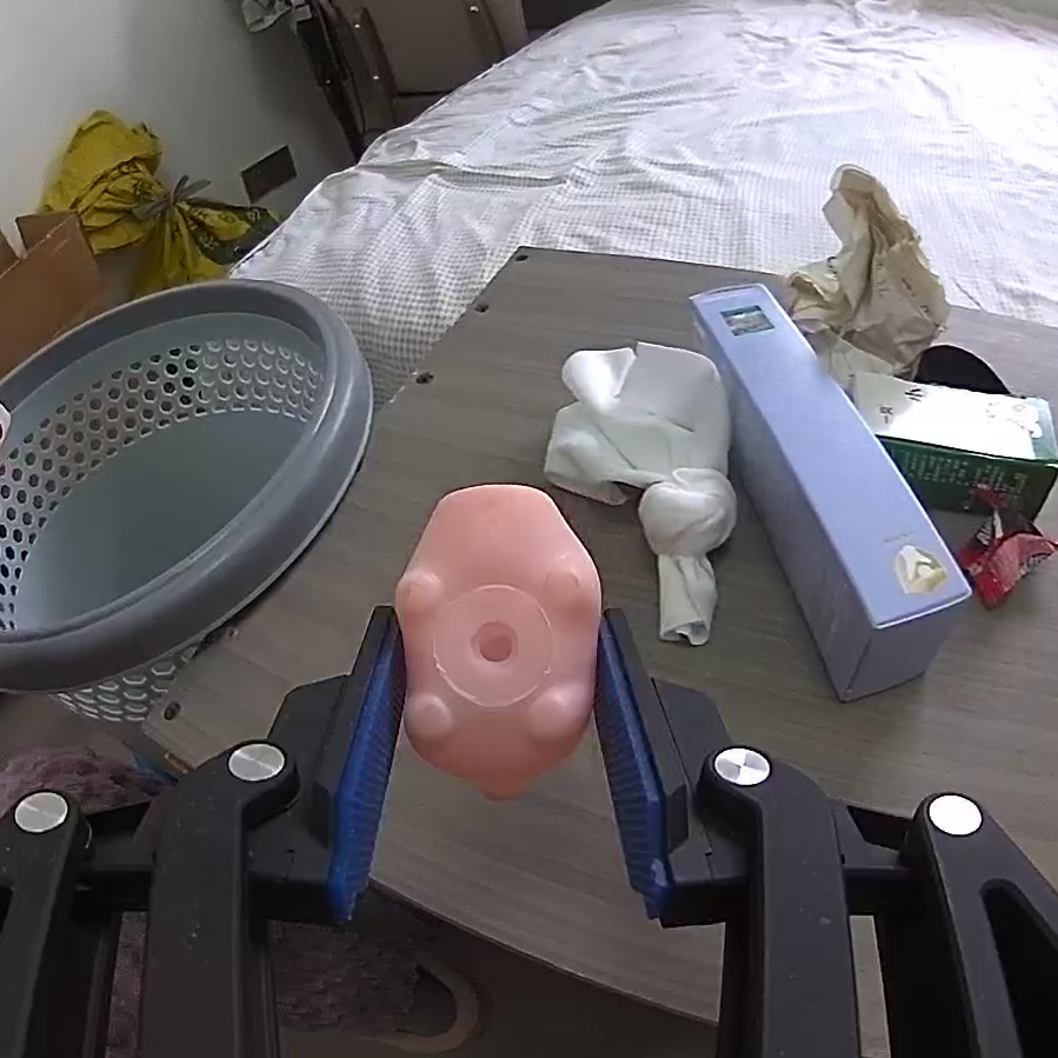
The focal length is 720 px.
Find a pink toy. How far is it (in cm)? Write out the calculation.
Location: (500, 591)
Opposite edges: (497, 485), (497, 797)
Apparent span = 797 − 485 = 312 px
Real span ≈ 5.0 cm
Distance from the camera = focal length × real span / apparent span = 720 × 5.0 / 312 = 11.5 cm
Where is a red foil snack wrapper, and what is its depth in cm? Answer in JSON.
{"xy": [1011, 543], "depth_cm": 18.8}
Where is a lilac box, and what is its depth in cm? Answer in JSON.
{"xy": [880, 591], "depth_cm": 16.2}
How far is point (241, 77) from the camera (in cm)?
149.0
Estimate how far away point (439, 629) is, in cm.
10.4
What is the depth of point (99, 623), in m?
0.225
